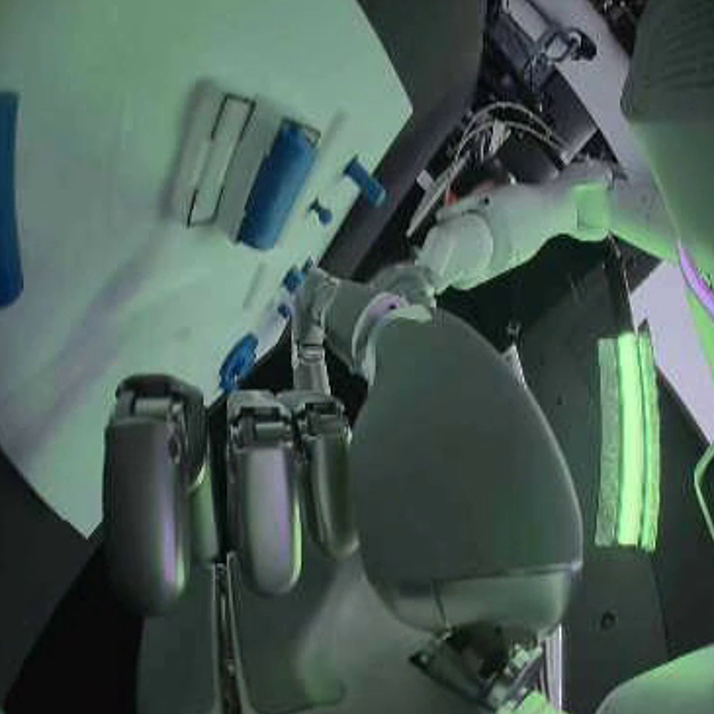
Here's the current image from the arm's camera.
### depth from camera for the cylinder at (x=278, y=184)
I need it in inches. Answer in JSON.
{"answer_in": 5.0}

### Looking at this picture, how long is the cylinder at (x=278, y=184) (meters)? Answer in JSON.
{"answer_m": 0.063}

